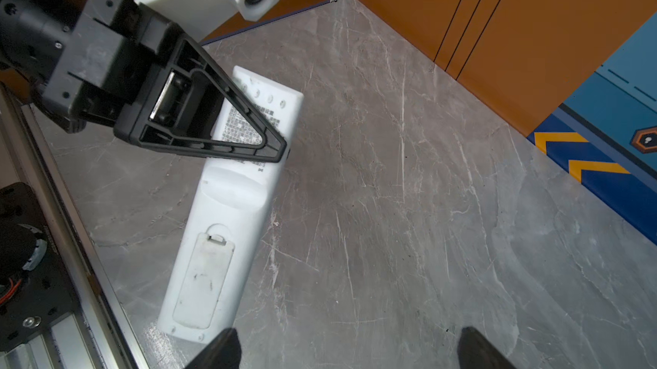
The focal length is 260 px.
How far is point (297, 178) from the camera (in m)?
0.42
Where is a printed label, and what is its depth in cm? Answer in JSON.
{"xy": [243, 126], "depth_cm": 17.1}
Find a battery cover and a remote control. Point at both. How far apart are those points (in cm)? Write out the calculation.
Battery cover: pixel (204, 278), depth ≈ 17.3 cm
Remote control: pixel (230, 210), depth ≈ 17.4 cm
Gap across the image ≈ 4.6 cm
Depth gap = 17.4 - 17.3 = 0.1 cm
Distance = sqrt(gap across the image^2 + depth gap^2) = sqrt(4.6^2 + 0.1^2) = 4.6 cm
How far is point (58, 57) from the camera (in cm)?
14.1
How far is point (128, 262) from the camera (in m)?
0.33
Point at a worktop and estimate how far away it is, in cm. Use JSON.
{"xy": [432, 210], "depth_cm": 42.8}
